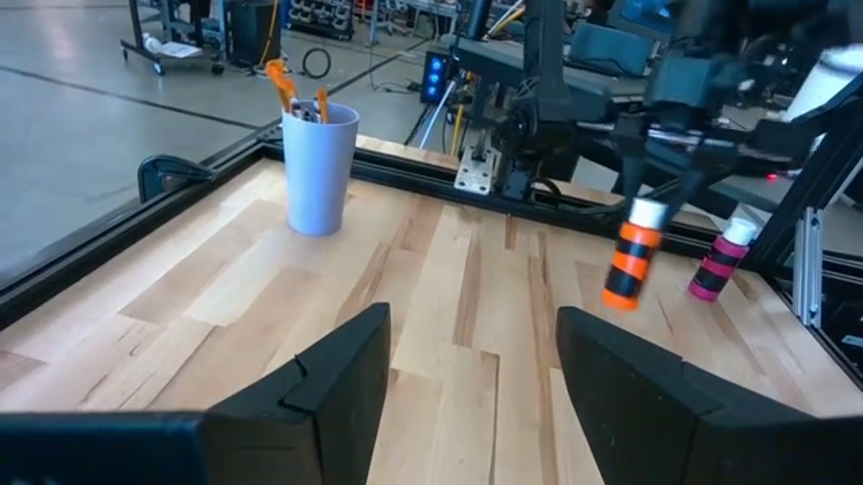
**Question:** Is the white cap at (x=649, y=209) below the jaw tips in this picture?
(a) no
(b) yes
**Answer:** a

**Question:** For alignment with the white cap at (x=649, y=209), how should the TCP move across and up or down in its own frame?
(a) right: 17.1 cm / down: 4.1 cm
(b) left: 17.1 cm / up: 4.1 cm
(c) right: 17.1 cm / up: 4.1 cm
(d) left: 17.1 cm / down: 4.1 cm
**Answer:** a

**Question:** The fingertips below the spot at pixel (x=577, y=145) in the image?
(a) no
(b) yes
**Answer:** b

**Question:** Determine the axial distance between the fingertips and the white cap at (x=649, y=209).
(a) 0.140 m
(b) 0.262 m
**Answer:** b

